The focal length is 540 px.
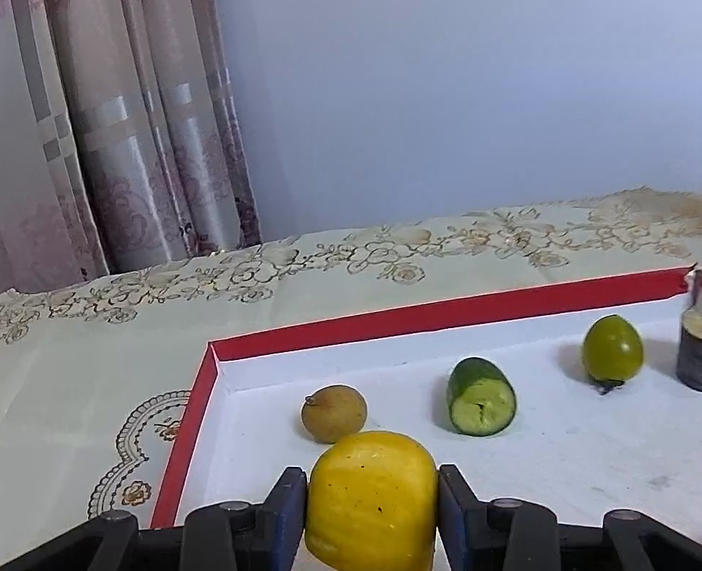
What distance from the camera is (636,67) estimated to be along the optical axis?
882mm

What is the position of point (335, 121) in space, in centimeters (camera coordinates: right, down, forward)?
(-3.5, -35.8, 114.4)

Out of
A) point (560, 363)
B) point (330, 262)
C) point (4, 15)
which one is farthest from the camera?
point (4, 15)

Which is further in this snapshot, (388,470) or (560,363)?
(560,363)

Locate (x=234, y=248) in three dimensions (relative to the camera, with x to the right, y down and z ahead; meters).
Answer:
(-0.236, -0.078, 1.082)

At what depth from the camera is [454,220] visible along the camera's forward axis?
516mm

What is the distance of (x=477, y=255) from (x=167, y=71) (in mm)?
750

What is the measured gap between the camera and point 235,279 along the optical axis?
1.525 feet

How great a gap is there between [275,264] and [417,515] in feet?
1.24

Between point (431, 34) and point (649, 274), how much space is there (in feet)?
2.80

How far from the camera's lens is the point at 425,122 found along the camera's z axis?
108.6cm

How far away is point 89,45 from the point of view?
69.0cm

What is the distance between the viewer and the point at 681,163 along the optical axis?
3.077 feet

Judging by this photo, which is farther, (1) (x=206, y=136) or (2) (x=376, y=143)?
(2) (x=376, y=143)

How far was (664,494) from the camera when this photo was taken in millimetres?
195

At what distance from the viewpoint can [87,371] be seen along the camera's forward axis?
0.36 meters

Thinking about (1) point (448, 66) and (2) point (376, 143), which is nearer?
(1) point (448, 66)

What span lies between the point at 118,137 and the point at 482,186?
725mm

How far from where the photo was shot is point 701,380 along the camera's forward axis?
0.24m

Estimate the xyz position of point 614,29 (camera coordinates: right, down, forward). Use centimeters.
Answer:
(49.0, -50.4, 86.1)

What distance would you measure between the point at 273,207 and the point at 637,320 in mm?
1054

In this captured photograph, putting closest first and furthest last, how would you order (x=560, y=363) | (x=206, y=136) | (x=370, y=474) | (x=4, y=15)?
(x=370, y=474) → (x=560, y=363) → (x=4, y=15) → (x=206, y=136)

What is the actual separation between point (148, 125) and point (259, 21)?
0.43 meters
